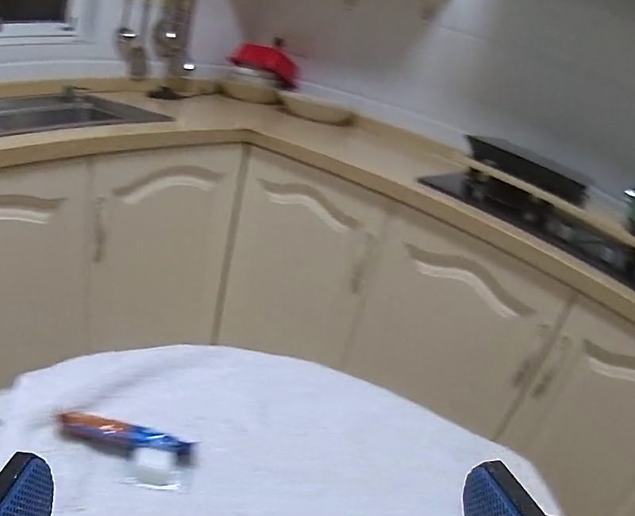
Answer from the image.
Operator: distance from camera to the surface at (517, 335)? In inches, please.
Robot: Approx. 36.6 inches.
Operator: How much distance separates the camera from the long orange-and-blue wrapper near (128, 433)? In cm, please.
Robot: Approx. 29.9 centimetres.
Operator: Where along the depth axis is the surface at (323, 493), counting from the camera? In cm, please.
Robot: Approx. 31.1 centimetres.
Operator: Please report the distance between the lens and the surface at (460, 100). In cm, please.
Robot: Approx. 145.7 centimetres.
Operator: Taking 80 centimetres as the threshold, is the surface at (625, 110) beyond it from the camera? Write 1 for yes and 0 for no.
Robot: 1
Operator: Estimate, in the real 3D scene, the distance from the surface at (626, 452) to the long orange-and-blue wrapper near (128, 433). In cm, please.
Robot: Approx. 95.4 centimetres.
